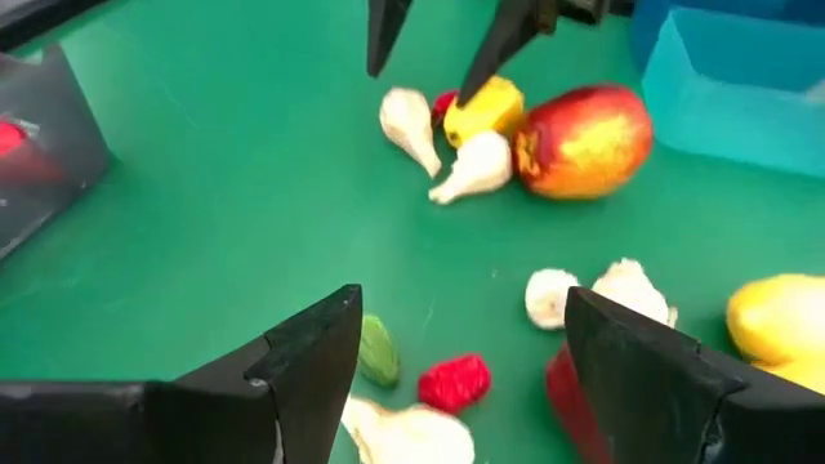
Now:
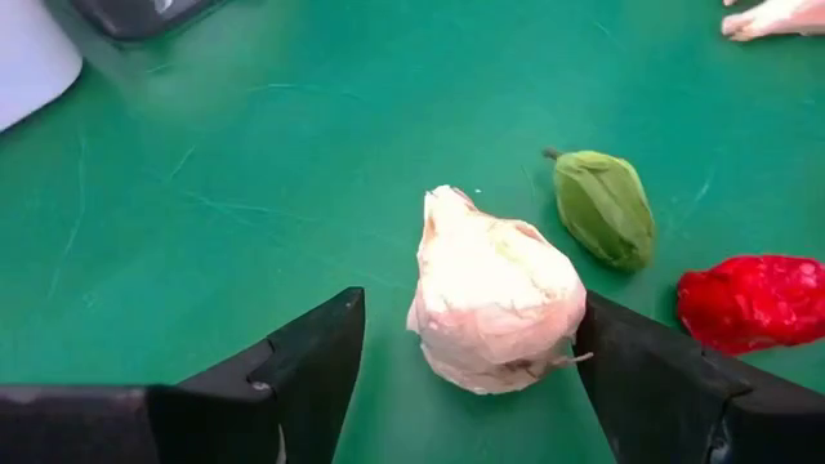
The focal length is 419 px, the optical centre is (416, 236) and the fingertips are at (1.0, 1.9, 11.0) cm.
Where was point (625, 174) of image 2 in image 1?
[376, 328]
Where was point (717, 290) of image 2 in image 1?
[431, 386]
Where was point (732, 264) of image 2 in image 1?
[435, 369]
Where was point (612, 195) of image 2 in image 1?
[368, 345]
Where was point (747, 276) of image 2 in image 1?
[442, 374]
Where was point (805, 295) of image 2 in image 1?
[469, 377]
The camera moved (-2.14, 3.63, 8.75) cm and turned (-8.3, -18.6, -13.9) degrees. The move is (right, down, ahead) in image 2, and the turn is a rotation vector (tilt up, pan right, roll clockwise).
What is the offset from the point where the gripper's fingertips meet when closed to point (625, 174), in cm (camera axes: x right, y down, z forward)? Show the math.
In image 1: (376, 328)
Lens distortion: small
Without the rotation = (376, 328) rotated by (8.3, 18.6, 13.9) degrees = (498, 271)
Parallax in x = 498 - 625 = -127 px
Pixels from centre = 498 - 416 = 82 px
Depth = (focal length × move right - pixels from centre × move ahead) / parallax = (419 × (-2.14) - 82 × 8.75) / (-127) = (-896.66 - 717.5) / (-127) = -1614.16 / (-127) = 12.7 cm
Right of the camera = (x - centre x) × depth / focal length = (625 - 416) × 12.7 / 419 = 6.3 cm
Down from the camera = (y - centre y) × depth / focal length = (174 - 236) × 12.7 / 419 = -1.9 cm
From the fingertips = (right, down, depth) - fingertips = (6.3, -1.9, 12.7) - (1.0, 1.9, 11.0) = (5.3, -3.8, 1.7) cm
Would the fingertips close on that exact spot? no
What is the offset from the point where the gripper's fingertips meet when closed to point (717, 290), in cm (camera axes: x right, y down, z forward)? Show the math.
In image 1: (431, 386)
Lens distortion: small
Without the rotation = (431, 386) rotated by (8.3, 18.6, 13.9) degrees = (538, 342)
Parallax in x = 538 - 717 = -179 px
Pixels from centre = 538 - 416 = 122 px
Depth = (focal length × move right - pixels from centre × move ahead) / parallax = (419 × (-2.14) - 122 × 8.75) / (-179) = (-896.66 - 1067.5) / (-179) = -1964.16 / (-179) = 11.0 cm
Right of the camera = (x - centre x) × depth / focal length = (717 - 416) × 11.0 / 419 = 7.9 cm
Down from the camera = (y - centre y) × depth / focal length = (290 - 236) × 11.0 / 419 = 1.4 cm
From the fingertips = (right, down, depth) - fingertips = (7.9, 1.4, 11.0) - (1.0, 1.9, 11.0) = (6.9, -0.5, 0.0) cm
Would the fingertips close on that exact spot? no
